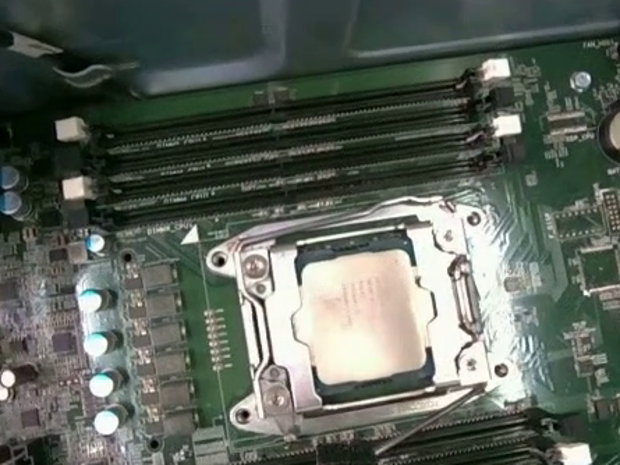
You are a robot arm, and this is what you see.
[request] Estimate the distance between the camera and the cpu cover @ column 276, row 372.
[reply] 19.1 cm
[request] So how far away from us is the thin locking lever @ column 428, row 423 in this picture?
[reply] 19.3 cm
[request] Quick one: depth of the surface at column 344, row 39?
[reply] 18.9 cm
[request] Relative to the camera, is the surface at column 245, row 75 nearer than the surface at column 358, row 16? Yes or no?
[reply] no
